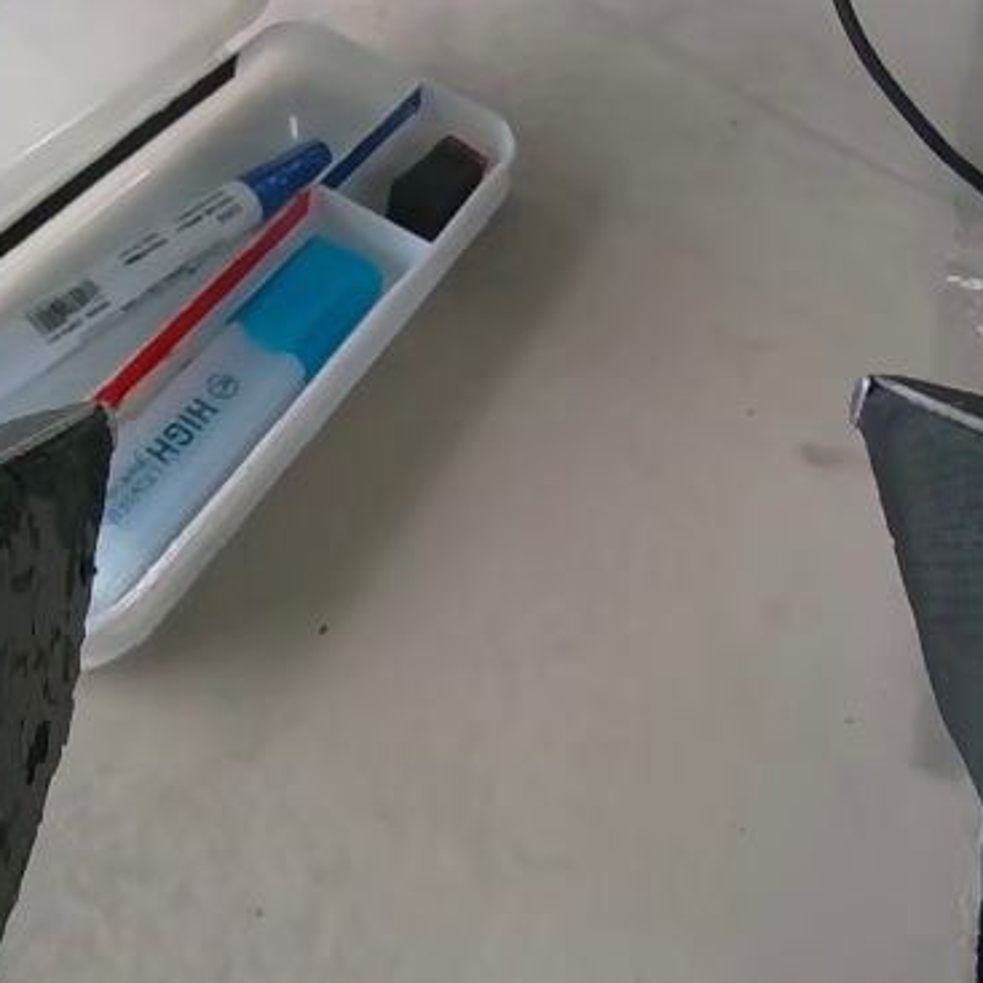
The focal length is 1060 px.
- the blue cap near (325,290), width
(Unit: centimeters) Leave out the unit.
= 2
